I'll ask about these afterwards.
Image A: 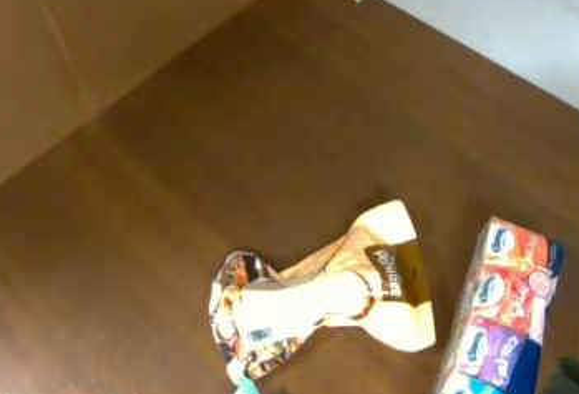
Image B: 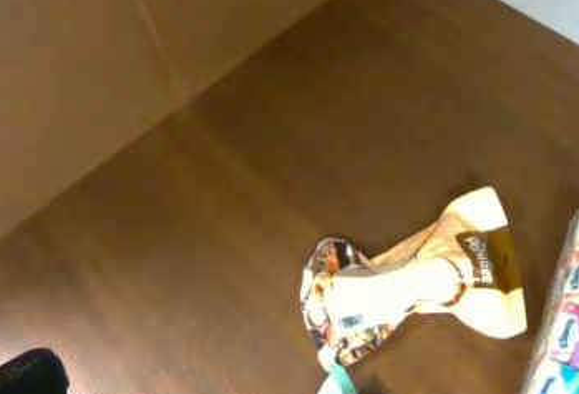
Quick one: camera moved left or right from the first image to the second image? left
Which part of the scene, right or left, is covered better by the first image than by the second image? right
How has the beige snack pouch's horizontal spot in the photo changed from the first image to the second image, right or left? right
